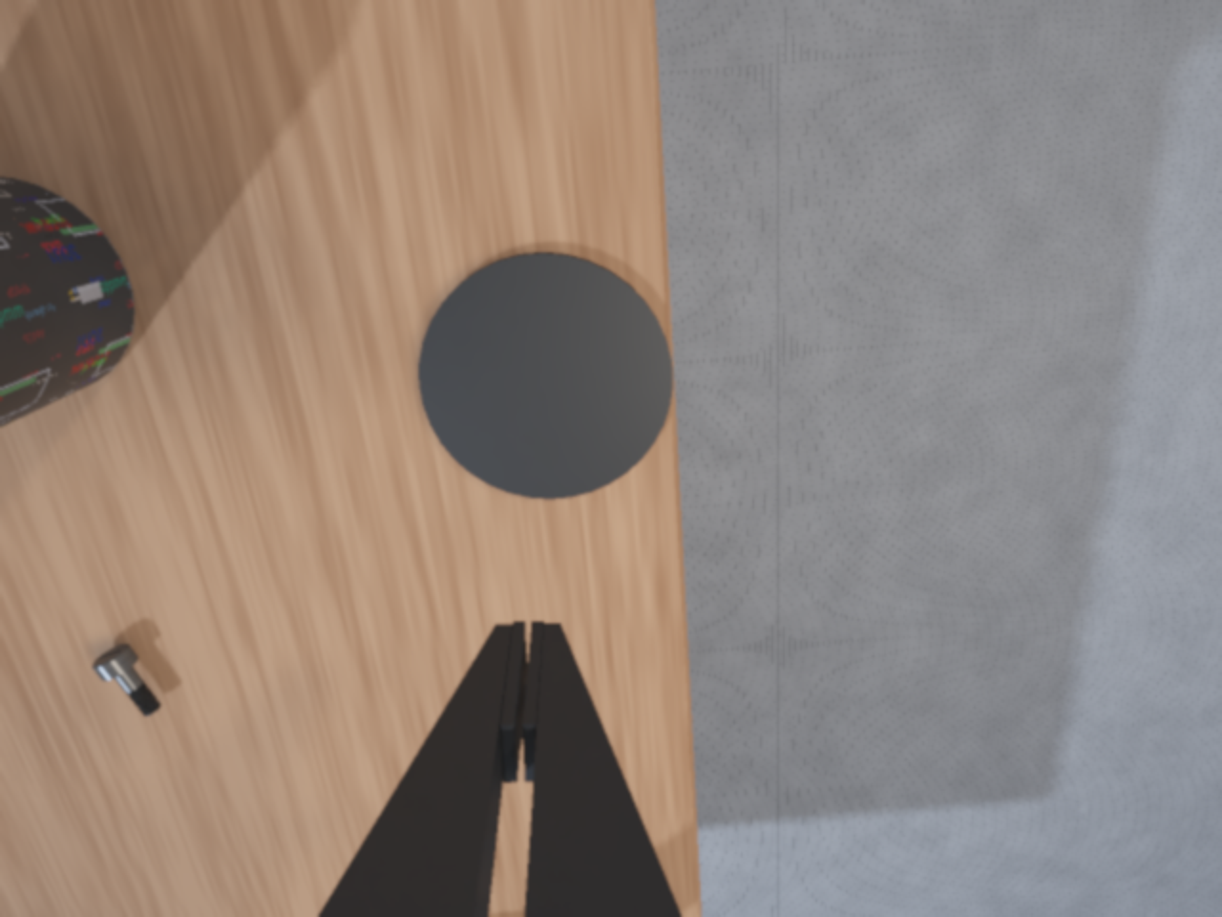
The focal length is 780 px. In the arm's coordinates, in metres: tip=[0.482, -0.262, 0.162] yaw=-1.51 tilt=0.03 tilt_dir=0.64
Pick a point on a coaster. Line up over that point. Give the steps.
Coaster: at (545, 375)
Where the gripper would land: (558, 402)
Gap right in the image ≈ -0.004 m
Gap up in the image ≈ 0.010 m
Image right, in the arm's axes = (cos(yaw), sin(yaw)) = (cos(-1.51), sin(-1.51)) = (0.061, -0.998)
Image up, in the arm's axes = (-sin(yaw), cos(yaw)) = (0.998, 0.061)
Move = gap right · image right + gap up · image up = -0.004 · (0.061, -0.998) + 0.010 · (0.998, 0.061) = (0.010, 0.005) m
New position = tip + move = (0.482, -0.262) + (0.010, 0.005) = (0.492, -0.257) m
Distance to move = √(0.010² + 0.005²) = 0.011 m
Lined up before the move (within 0.02 m)? 0.011 < 0.02, so yes
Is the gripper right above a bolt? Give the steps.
Bolt: at (126, 677)
Where the gripper would land: (558, 402)
Gap right in the image ≈ -0.180 m
Gap up in the image ≈ -0.115 m
Image right, in the arm's axes = (cos(yaw), sin(yaw)) = (cos(-1.51), sin(-1.51)) = (0.061, -0.998)
Image up, in the arm's axes = (-sin(yaw), cos(yaw)) = (0.998, 0.061)
Move = gap right · image right + gap up · image up = -0.180 · (0.061, -0.998) + (-0.115) · (0.998, 0.061) = (-0.126, 0.173) m
New position = tip + move = (0.482, -0.262) + (-0.126, 0.173) = (0.356, -0.089) m
Distance to move = √((-0.126)² + 0.173²) = 0.214 m
Lined up (within 0.02 m)? 0.214 ≥ 0.02, so no
